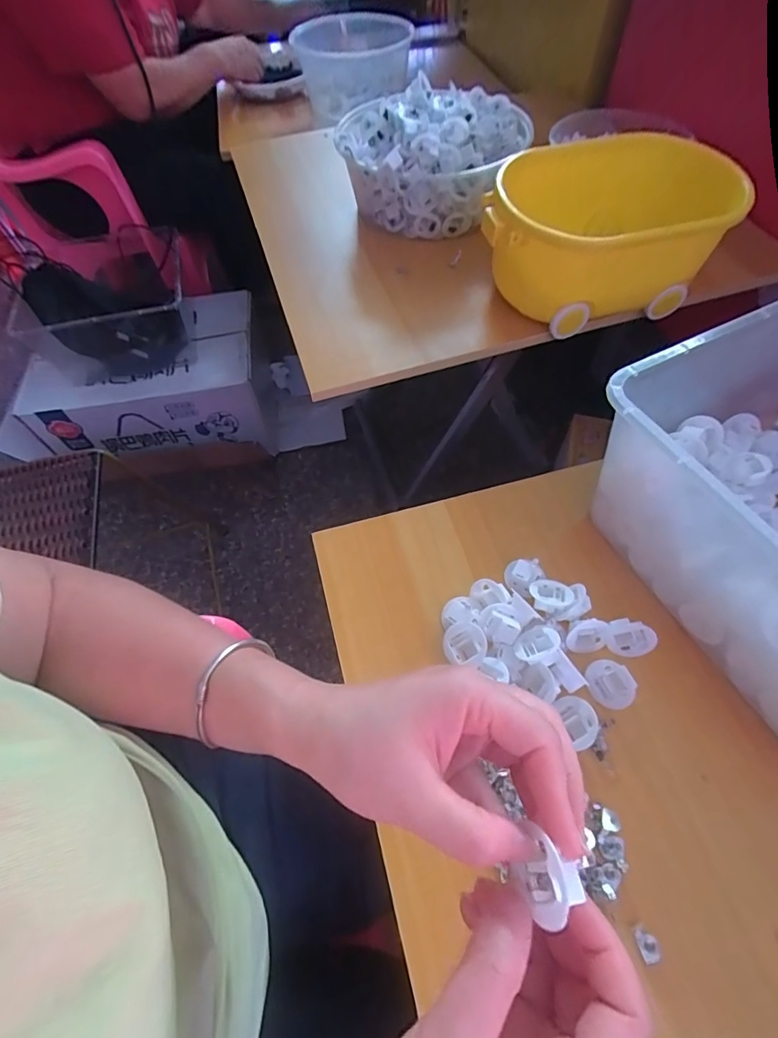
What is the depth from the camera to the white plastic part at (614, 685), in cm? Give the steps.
Edges: (587, 685), (637, 685)
Real span across the line of sight ≈ 3.6 cm
Span in the image = 637 - 587 = 50 px
Focal length ≈ 460 px
Depth = focal length * real span / span in the image = 460 * 3.6 / 50 = 33.1 cm
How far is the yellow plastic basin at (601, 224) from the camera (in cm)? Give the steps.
Edges: (484, 207), (753, 207)
Real span across the line of sight ≈ 29.2 cm
Span in the image = 753 - 484 = 269 px
Depth = focal length * real span / span in the image = 460 * 29.2 / 269 = 49.9 cm
